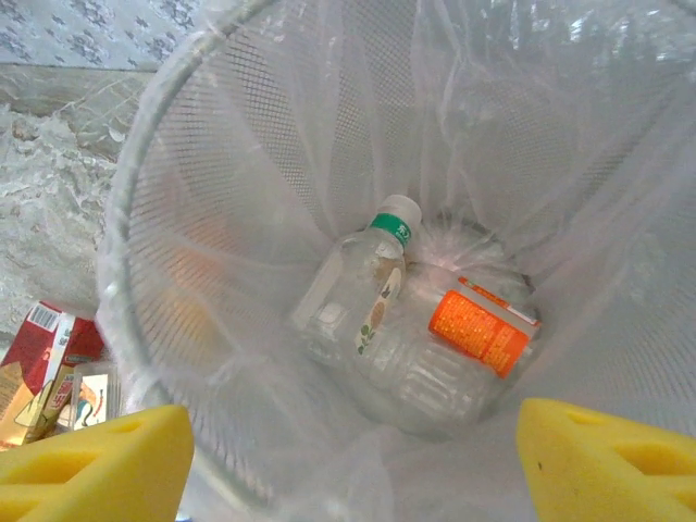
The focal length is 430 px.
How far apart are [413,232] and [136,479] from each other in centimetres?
34.8

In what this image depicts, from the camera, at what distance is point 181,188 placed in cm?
19.0

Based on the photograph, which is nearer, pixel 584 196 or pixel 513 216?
pixel 584 196

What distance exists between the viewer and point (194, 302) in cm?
19.8

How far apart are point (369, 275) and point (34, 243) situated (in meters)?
0.429

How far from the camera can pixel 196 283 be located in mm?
203

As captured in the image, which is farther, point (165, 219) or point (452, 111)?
point (452, 111)

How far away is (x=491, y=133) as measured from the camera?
28.3cm

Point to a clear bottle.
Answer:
(363, 305)

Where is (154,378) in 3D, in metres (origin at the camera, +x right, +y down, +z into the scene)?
(-0.071, 0.043, 0.155)

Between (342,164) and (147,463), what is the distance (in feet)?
0.849

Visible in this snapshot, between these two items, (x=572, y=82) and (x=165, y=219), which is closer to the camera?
(x=165, y=219)

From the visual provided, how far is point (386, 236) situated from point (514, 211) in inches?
4.29

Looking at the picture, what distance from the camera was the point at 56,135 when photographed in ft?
1.839

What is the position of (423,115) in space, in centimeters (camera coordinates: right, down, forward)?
(5.0, -9.8, 28.6)

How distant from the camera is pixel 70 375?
0.409m

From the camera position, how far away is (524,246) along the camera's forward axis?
0.370 meters

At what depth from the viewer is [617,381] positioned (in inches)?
8.59
